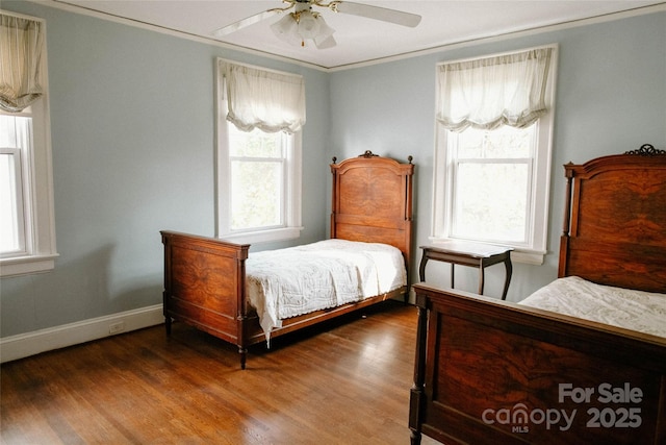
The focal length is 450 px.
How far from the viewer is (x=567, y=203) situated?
3531 mm

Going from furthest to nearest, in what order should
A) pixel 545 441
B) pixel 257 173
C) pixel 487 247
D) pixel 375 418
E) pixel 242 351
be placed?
1. pixel 257 173
2. pixel 487 247
3. pixel 242 351
4. pixel 375 418
5. pixel 545 441

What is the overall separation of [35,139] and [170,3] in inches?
53.8

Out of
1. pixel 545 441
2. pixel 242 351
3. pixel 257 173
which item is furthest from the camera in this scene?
pixel 257 173

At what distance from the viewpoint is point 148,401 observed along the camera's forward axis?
269 centimetres

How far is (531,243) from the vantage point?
3908mm

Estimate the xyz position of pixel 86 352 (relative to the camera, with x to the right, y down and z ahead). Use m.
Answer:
(-1.84, 0.97, 3.39)

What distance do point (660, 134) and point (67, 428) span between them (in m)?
4.24

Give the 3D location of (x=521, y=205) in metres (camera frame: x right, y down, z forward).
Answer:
(1.67, -0.15, 4.00)

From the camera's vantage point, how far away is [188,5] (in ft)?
11.0

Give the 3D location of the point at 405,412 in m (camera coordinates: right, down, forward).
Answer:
(0.42, 1.09, 2.60)

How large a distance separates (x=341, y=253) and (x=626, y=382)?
2.84m

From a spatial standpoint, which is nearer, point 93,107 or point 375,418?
point 375,418

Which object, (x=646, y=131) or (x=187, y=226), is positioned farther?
(x=187, y=226)

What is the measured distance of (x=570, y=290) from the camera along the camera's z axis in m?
3.07

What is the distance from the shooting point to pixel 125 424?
8.03 ft

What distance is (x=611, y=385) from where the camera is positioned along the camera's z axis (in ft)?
5.29

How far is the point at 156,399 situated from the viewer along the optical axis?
2715mm

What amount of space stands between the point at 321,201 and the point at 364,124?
1.05 metres

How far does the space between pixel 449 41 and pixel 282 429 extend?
3564mm

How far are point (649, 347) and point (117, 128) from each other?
3.71 m

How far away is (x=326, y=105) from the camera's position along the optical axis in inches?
211

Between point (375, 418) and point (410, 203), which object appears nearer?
point (375, 418)
